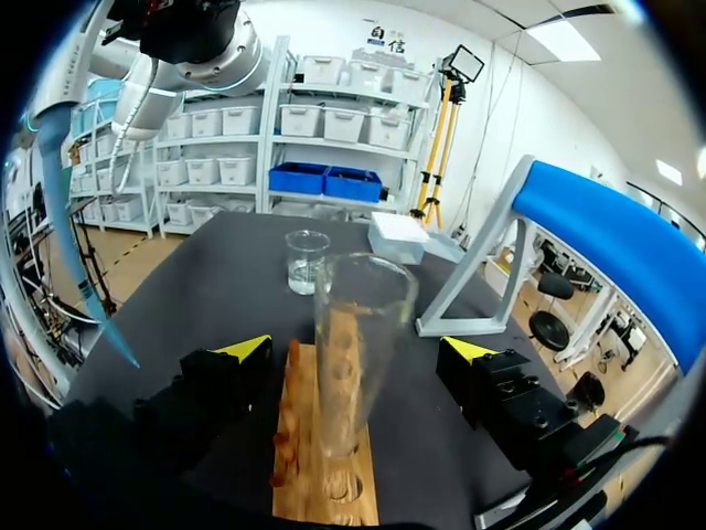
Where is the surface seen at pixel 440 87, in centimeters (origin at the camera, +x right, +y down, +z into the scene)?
(61.8, -126.8, 131.6)

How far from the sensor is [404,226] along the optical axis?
49.9 centimetres

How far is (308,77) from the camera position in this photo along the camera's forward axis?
49.92 inches

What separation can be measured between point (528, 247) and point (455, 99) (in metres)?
1.780

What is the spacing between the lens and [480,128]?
1.952 meters

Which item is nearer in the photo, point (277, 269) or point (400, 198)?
point (277, 269)

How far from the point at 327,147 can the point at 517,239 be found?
2.100m

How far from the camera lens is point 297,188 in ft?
5.316

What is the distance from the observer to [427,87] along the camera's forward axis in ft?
4.348

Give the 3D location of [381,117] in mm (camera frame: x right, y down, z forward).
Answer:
(160, -967, 1396)

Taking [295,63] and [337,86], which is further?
[295,63]

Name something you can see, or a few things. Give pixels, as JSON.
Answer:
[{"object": "beaker", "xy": [306, 262]}, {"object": "rack", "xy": [298, 464]}, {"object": "clear test tube", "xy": [359, 332]}]

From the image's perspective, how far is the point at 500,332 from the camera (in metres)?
0.326

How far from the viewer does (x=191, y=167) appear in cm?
148.7

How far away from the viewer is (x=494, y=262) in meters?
1.933

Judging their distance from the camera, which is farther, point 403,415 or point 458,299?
point 458,299

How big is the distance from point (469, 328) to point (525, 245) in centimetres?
15.0

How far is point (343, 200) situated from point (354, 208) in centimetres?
52.5
